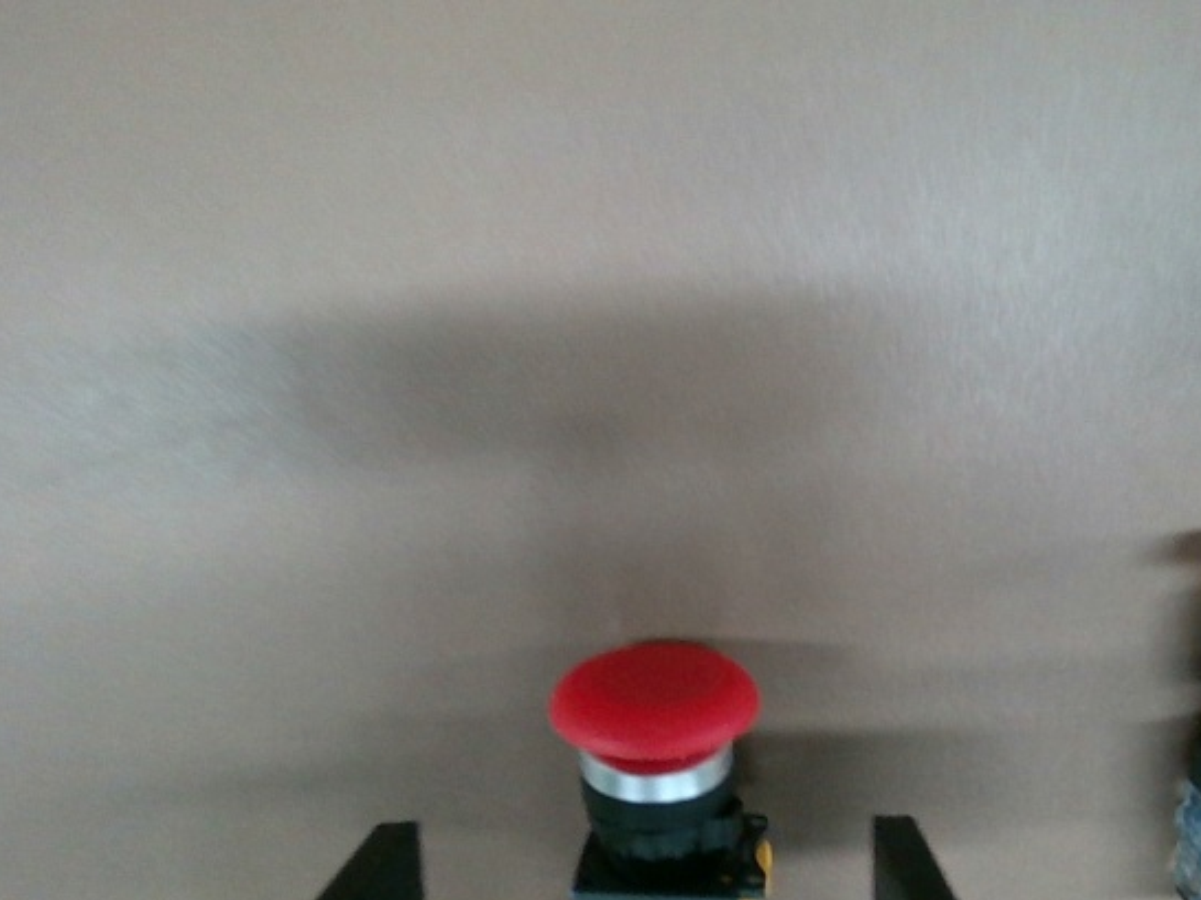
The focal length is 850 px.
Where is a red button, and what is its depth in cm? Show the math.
Position in the image: (649, 705)
Endpoints: (551, 707), (757, 707)
Size in the image = 757 − 551 = 206 px
Actual size ≈ 3.8 cm
Depth = focal length × actual size ÷ size in the image = 850 × 3.8 ÷ 206 = 15.7 cm
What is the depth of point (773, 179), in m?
0.153
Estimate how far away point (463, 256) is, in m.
0.161
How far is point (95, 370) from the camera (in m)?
0.174
